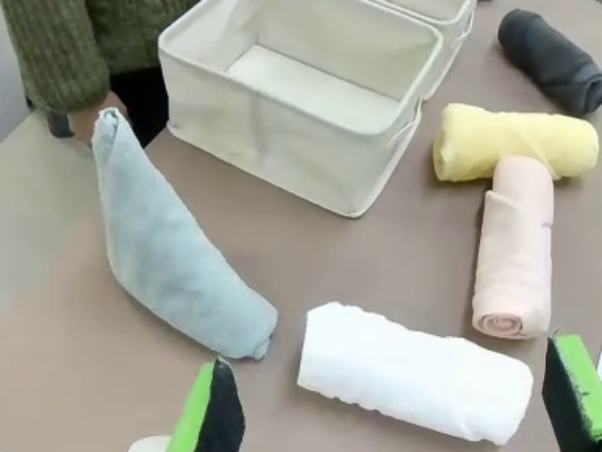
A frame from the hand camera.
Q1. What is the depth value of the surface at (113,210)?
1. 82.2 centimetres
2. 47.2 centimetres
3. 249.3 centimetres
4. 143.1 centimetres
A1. 2

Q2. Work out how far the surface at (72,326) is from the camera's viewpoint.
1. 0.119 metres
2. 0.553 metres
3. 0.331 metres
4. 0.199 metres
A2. 2

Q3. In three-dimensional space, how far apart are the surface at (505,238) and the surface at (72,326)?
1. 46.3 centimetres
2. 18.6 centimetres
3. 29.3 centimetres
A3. 1

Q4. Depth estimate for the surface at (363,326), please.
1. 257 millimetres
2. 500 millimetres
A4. 2

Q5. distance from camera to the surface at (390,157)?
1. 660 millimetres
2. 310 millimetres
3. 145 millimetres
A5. 1

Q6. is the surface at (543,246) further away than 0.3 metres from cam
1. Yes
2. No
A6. 1

